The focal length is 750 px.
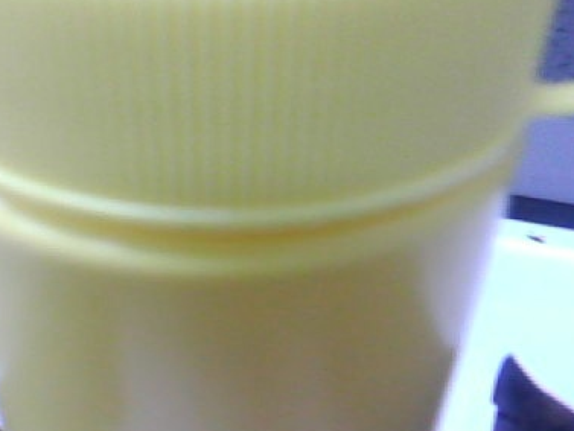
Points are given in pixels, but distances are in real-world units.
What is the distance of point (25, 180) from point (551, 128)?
244 mm

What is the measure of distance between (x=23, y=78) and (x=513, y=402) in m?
0.082

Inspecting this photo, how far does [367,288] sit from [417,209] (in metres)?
0.015

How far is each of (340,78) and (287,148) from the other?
0.039ft

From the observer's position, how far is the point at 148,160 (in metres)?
0.102

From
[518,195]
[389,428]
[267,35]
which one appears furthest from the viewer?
[518,195]

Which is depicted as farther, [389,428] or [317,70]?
[389,428]

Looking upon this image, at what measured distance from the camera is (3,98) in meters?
0.106

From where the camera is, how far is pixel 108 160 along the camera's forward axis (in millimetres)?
103

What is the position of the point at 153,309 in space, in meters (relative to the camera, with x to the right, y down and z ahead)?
(-0.018, 0.013, 0.100)

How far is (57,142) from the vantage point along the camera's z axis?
0.104 m

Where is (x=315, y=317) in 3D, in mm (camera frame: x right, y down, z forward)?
(4, 15, 109)

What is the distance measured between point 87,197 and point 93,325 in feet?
0.060

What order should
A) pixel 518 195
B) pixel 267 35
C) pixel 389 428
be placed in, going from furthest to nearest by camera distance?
pixel 518 195 > pixel 389 428 > pixel 267 35

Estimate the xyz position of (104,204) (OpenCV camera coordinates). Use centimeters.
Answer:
(-2.6, -0.2, 10.4)

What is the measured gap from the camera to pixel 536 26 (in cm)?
14.4

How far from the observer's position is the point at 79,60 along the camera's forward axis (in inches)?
3.90

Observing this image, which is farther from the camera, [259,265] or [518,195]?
[518,195]

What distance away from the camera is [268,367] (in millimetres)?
107

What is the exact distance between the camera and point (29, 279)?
0.107 metres

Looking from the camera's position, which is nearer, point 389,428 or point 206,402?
point 206,402

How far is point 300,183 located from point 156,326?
2.8 centimetres

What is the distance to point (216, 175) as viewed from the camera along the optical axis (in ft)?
0.337
